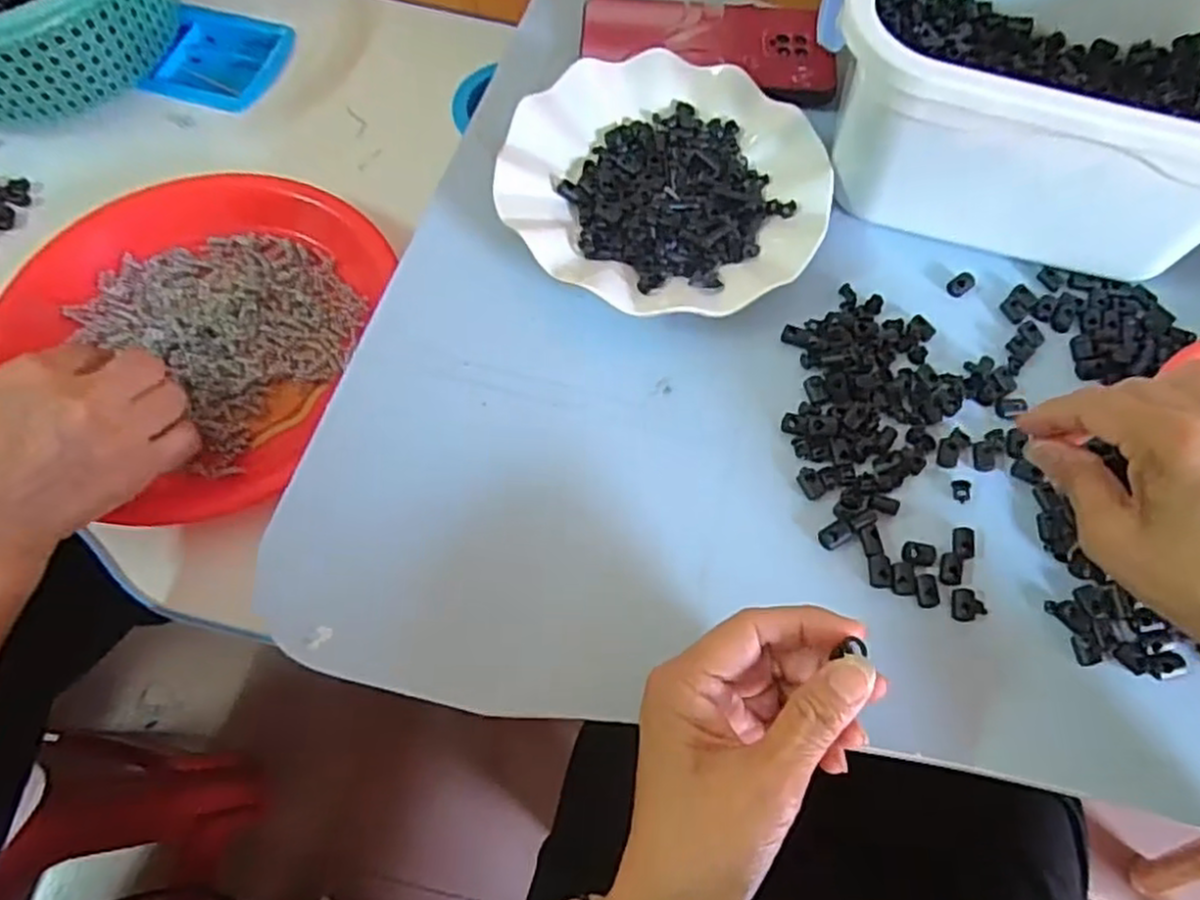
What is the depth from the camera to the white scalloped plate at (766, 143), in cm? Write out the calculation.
Edges: (492, 183), (834, 183)
Real size parallel to the image plane ~ 19.7 cm
Size in the image = 834 - 492 = 342 px
Focal length ~ 740 px
Depth = focal length * real size / size in the image = 740 * 19.7 / 342 = 42.6 cm
